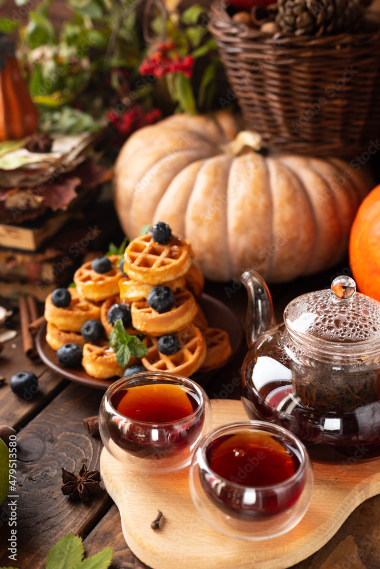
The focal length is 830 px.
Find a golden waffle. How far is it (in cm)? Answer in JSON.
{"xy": [156, 259], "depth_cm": 62.2}
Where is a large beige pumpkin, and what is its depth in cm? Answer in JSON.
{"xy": [237, 198], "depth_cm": 74.7}
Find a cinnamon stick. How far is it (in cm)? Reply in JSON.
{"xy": [25, 329], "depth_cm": 73.0}
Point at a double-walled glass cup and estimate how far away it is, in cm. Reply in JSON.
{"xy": [239, 489], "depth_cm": 48.9}
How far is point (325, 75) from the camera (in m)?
0.700
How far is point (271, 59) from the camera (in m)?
0.703
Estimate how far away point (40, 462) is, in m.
0.593
